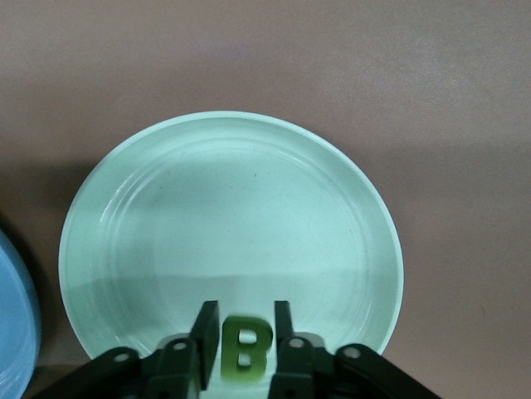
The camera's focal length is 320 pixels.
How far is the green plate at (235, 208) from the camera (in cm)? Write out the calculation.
Physical size ~ 18.8 cm
Edge pixels: (62, 235), (395, 230)
Apparent size = sqrt((395 - 62)**2 + (235 - 230)**2) = 333 px
Distance = focal length * physical size / apparent size = 320 * 18.8 / 333 = 18.1 cm
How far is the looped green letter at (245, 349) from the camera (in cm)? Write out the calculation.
Physical size ~ 2.9 cm
Edge pixels: (244, 381), (248, 316)
Apparent size = sqrt((248 - 244)**2 + (381 - 316)**2) = 65 px
Distance = focal length * physical size / apparent size = 320 * 2.9 / 65 = 14.3 cm
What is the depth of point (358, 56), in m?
0.185
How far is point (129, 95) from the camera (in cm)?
19.3
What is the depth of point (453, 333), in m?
0.221
